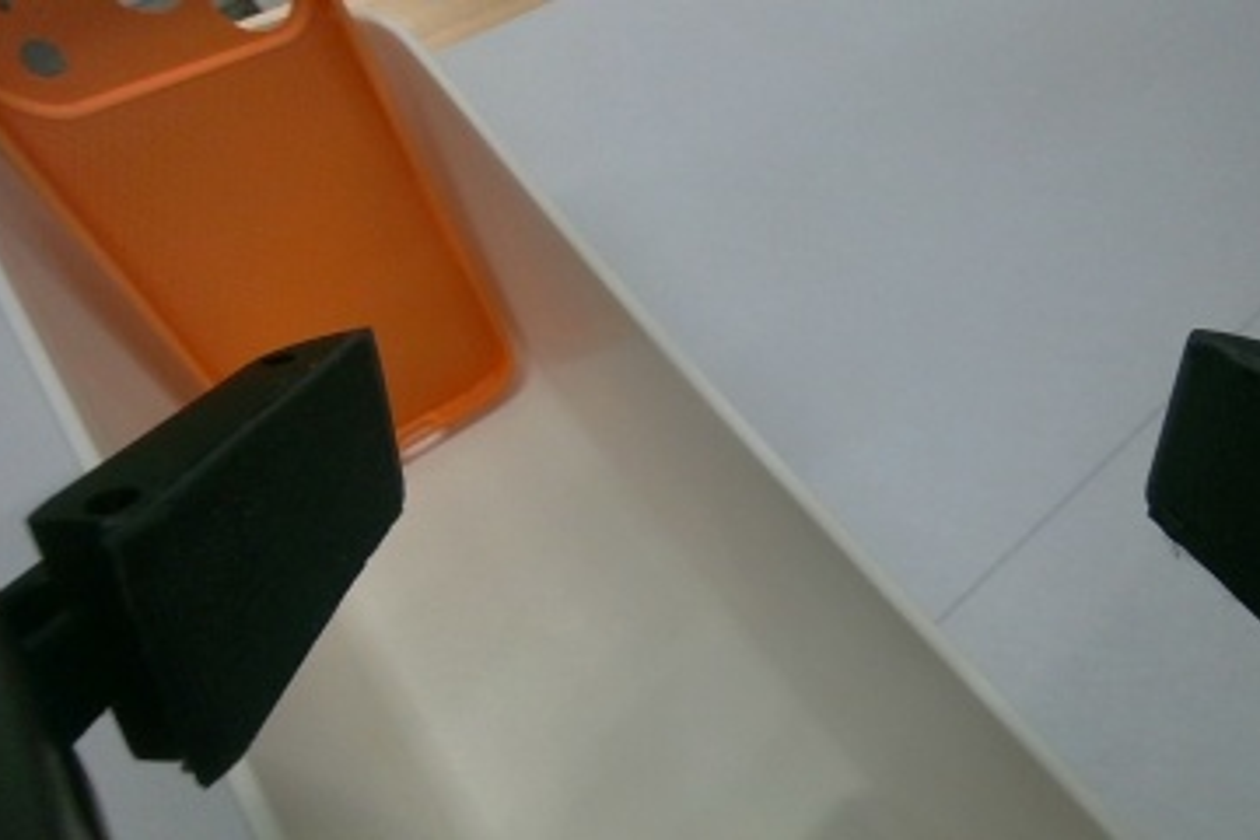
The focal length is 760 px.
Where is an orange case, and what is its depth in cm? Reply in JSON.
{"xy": [201, 134], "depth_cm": 17.1}
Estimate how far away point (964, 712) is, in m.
0.124
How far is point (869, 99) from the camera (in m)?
0.318
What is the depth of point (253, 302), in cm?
19.1
